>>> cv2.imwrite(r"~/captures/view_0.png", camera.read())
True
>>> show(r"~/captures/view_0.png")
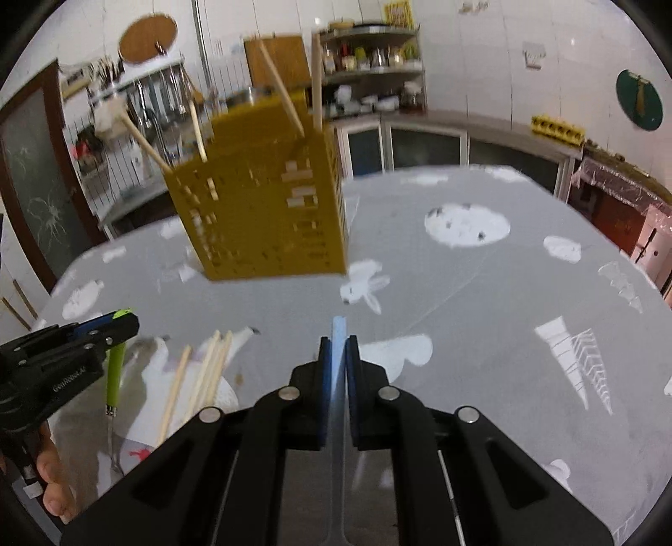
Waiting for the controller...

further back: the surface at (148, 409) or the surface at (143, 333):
The surface at (143, 333).
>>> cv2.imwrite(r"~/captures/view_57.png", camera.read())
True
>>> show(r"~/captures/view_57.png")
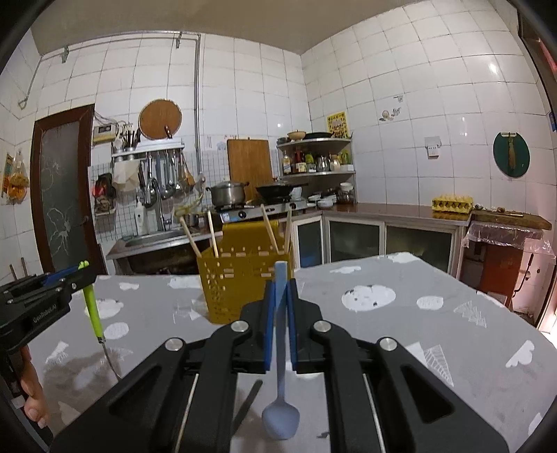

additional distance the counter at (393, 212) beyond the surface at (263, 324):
48 in.
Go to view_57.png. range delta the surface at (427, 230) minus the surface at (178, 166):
-18 in.
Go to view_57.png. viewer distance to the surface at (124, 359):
9 in.
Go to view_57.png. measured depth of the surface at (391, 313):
13 in.
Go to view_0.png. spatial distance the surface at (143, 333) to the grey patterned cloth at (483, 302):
13 in.
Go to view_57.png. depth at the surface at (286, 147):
81 in.
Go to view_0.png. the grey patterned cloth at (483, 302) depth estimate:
7 in.
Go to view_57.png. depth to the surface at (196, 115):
62 in.
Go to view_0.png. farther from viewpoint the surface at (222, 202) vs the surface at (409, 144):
The surface at (409, 144).
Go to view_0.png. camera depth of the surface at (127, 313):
6 in.
